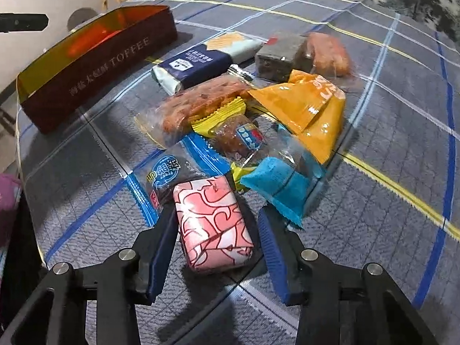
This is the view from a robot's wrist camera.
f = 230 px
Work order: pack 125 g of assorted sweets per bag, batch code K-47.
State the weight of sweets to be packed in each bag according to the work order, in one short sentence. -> Each bag should be packed with 125 g of sweets.
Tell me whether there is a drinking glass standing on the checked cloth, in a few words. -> No, there isn't one.
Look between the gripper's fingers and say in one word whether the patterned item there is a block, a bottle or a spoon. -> Block
In this picture, how far from the camera is the blue-wrapped bar @ x=279, y=182? -> approximately 11.7 centimeters
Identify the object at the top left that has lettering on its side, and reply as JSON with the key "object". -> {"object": "toffee box"}
